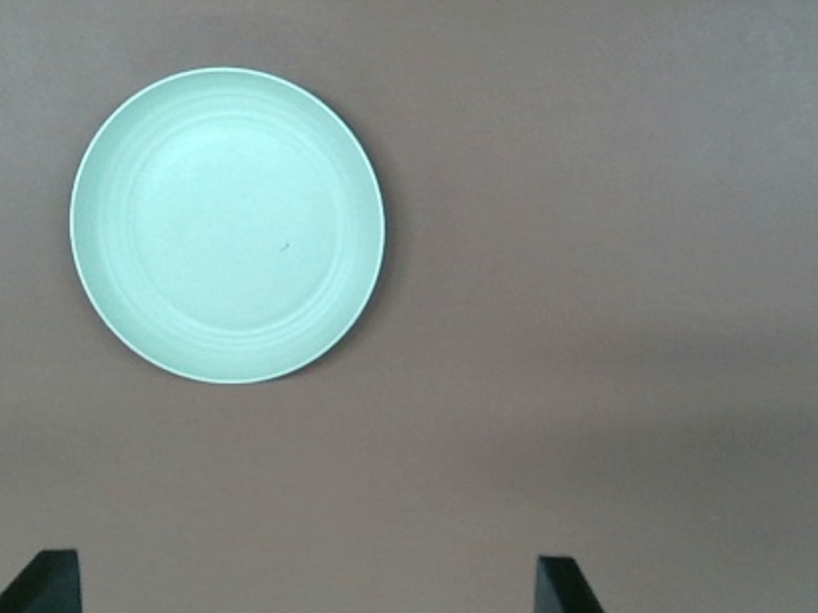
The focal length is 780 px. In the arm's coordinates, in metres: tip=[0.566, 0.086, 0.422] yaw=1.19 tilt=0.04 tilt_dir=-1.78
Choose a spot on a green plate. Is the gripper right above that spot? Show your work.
Green plate: at (226, 216)
Going straight down, the gripper lands at: (366, 305)
Gap right in the image: about -0.102 m
Gap up in the image: about 0.066 m
Image right, in the arm's axes = (cos(yaw), sin(yaw)) = (cos(1.19), sin(1.19)) = (0.372, 0.928)
Image up, in the arm's axes = (-sin(yaw), cos(yaw)) = (-0.928, 0.372)
Move = gap right * image right + gap up * image up = -0.102 * (0.372, 0.928) + 0.066 * (-0.928, 0.372) = (-0.099, -0.070) m
New position = tip + move = (0.566, 0.086) + (-0.099, -0.070) = (0.467, 0.016) m
Length of the move = sqrt((-0.099)^2 + (-0.070)^2) = 0.121 m
Lined up (within 0.02 m)? 0.121 >= 0.02, so no
